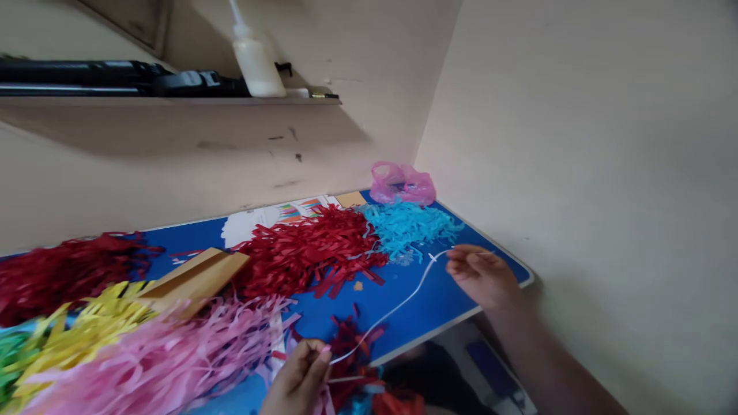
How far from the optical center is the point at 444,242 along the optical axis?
1.743ft

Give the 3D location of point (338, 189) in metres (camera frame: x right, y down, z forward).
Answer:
(-0.140, -0.091, 0.716)

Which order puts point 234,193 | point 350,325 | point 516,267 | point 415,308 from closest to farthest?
1. point 350,325
2. point 415,308
3. point 516,267
4. point 234,193

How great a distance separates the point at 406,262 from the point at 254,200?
0.547 meters

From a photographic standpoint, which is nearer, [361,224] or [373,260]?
[373,260]

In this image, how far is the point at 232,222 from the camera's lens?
0.565 metres

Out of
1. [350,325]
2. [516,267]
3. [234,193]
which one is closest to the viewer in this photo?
[350,325]

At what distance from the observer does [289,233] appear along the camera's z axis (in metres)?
0.482

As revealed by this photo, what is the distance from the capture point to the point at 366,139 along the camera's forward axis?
58.7cm

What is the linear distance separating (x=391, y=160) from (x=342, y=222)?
0.365 metres

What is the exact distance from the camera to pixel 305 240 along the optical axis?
1.553ft

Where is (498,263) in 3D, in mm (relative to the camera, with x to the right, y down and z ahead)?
(177, 107, 259)

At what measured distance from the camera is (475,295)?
0.865 feet

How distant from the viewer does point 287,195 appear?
2.113ft

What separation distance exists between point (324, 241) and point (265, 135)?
1.269ft

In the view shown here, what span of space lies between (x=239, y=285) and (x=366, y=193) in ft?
1.641

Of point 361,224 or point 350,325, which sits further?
point 361,224

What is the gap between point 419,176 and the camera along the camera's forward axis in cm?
64.1

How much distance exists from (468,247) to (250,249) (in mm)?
504

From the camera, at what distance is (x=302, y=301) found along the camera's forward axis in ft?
1.276

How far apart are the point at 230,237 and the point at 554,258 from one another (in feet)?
2.992

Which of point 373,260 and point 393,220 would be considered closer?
point 373,260

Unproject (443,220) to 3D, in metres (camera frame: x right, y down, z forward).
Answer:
(0.205, 0.052, 0.535)
